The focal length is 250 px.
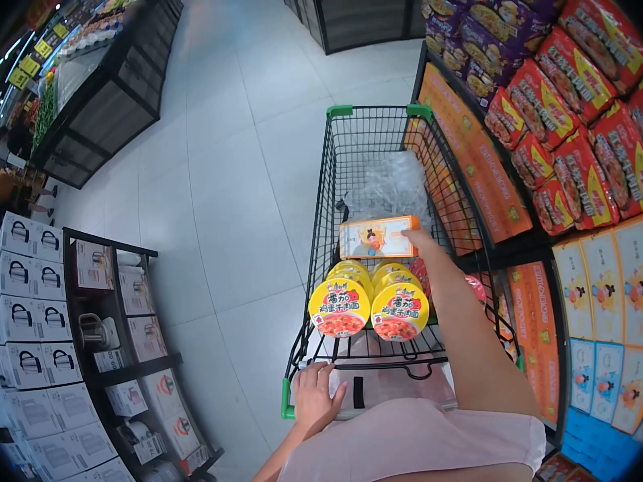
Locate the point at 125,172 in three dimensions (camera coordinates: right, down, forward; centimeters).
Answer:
(-206.6, -71.5, 192.4)

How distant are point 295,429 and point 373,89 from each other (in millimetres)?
1961

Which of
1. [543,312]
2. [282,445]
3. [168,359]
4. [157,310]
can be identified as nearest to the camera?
[282,445]

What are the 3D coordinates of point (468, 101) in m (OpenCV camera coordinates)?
(0.481, -0.461, 0.614)

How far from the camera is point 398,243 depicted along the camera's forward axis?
694mm

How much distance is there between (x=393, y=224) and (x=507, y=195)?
1.334 feet

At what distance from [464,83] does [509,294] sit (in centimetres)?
77.3

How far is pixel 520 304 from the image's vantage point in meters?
0.680

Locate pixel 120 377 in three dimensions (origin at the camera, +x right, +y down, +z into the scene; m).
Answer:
(-1.083, 0.734, 0.840)

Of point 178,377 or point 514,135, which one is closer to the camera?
point 514,135

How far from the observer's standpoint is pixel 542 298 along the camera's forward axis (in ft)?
1.781

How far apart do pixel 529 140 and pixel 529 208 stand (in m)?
0.225

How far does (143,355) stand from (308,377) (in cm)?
127.7

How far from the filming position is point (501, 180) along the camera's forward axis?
0.614 metres

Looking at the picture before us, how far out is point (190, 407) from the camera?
1.250 meters

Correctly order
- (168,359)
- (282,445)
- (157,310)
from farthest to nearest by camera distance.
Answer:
(157,310) > (168,359) > (282,445)

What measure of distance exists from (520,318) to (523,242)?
31.9 centimetres

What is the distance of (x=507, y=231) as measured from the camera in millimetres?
676

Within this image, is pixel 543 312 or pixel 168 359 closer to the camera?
pixel 543 312

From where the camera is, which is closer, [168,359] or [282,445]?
[282,445]

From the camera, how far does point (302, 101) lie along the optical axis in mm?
1676

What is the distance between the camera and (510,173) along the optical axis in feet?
1.876

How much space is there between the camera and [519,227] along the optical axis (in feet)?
1.962
